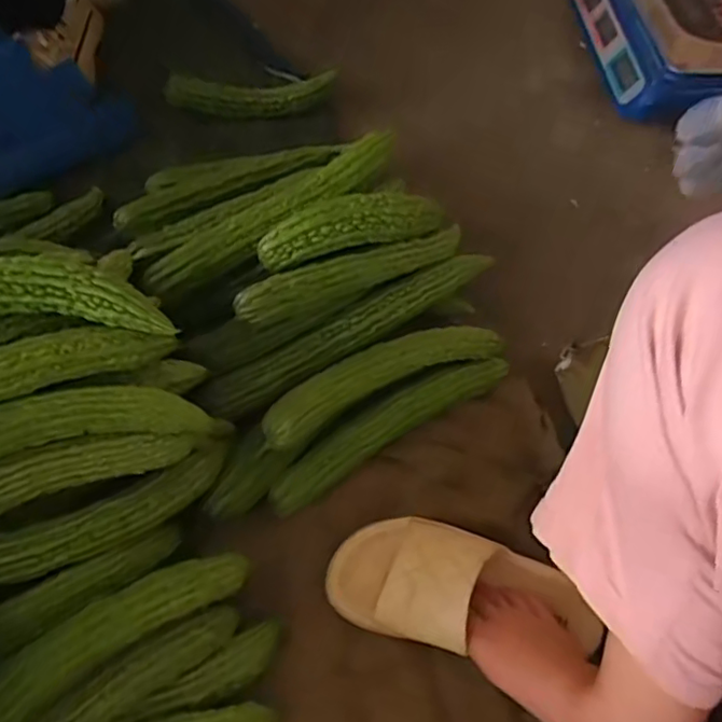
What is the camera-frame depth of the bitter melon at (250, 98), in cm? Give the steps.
Edge pixels: (163, 92), (330, 89)
Real size across the line of sight ≈ 22.5 cm
Size in the image = √((330 - 163)² + (92 - 89)²) = 167 px
Focal length ≈ 650 px
Distance from the camera = focal length × real size / size in the image = 650 × 22.5 / 167 = 87.6 cm
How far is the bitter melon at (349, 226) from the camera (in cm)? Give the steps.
Edge pixels: (257, 252), (440, 207)
Real size across the line of sight ≈ 18.8 cm
Size in the image = √((440 - 257)² + (252 - 207)²) = 188 px
Distance from the camera = focal length × real size / size in the image = 650 × 18.8 / 188 = 65.0 cm
